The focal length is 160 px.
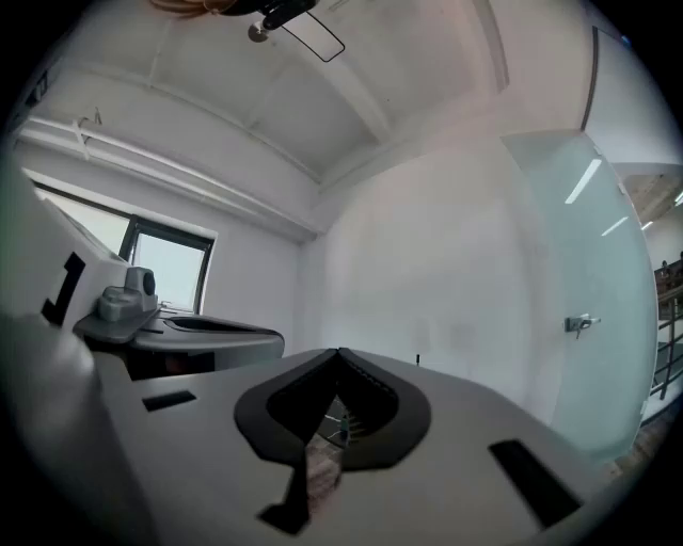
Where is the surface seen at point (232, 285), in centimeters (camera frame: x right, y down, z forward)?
(-109.4, 13.8, 140.5)

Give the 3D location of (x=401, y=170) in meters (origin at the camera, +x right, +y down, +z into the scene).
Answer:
(0.565, -0.979, 1.359)

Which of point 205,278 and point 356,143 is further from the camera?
point 356,143

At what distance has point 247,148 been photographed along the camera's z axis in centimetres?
162.4

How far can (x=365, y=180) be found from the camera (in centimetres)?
164.3

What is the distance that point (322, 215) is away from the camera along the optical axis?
1.98 meters

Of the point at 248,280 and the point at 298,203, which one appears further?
the point at 298,203

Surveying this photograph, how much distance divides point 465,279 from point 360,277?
2.697 ft

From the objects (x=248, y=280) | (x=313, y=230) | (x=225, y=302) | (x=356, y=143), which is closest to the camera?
(x=225, y=302)

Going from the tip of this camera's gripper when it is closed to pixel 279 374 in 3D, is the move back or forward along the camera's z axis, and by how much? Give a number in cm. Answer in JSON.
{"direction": "back", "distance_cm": 3.8}

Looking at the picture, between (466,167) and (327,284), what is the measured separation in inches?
64.33

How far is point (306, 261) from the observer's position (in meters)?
1.98

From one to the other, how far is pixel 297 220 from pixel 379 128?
1550mm

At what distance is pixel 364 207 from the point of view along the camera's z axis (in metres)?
1.56

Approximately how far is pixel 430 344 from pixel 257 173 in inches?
96.39

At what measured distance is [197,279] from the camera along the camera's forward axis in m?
1.35

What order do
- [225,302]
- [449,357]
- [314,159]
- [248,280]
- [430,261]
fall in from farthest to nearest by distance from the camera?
[314,159]
[248,280]
[225,302]
[430,261]
[449,357]

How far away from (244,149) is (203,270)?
1.59 meters

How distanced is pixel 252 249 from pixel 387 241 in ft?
4.61

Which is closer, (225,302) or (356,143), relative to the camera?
(225,302)

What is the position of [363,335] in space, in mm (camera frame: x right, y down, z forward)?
(165, 526, 1262)

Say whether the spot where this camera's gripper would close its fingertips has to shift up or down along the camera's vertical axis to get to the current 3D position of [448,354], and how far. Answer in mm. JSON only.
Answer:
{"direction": "down", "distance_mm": 470}

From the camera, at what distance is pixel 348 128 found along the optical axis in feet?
5.99

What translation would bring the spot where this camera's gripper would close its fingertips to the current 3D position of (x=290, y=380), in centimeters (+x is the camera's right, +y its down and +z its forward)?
(-1.8, -0.2, -4.1)

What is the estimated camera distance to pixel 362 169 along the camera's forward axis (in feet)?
6.28

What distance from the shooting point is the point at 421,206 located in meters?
1.17

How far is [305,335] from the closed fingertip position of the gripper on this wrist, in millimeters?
1783
